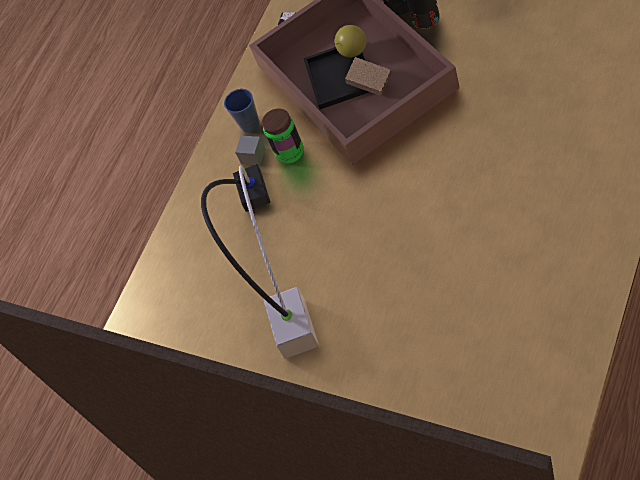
**Question:** Estimate the real-world distance between the cube near (250, 150) and the tray near (331, 77). [metres]
**Answer:** around 0.28 m

**Question:** How far do you reckon the jar near (282, 135) is from the cup near (242, 109) (metres)?
**Answer:** around 0.21 m

**Question:** From where this photo was taken, how far away is the cube near (250, 150) (metres)?
**Answer:** around 2.37 m

**Question:** Estimate the true distance between pixel (201, 106) and pixel (392, 34). [metres]
**Answer:** around 1.02 m

**Question:** The cup near (242, 109) and pixel (523, 396): which of them is farther from the lens?
**Answer:** the cup near (242, 109)

**Question:** nearer the camera? pixel (8, 238) or the tray near (331, 77)
**Answer:** the tray near (331, 77)

**Question:** camera to pixel (392, 34) distance pls
[metres]
**Answer:** around 2.50 m

**Question:** Depth check: which is nearer the camera, pixel (201, 106) or the jar near (282, 135)?
**Answer:** the jar near (282, 135)

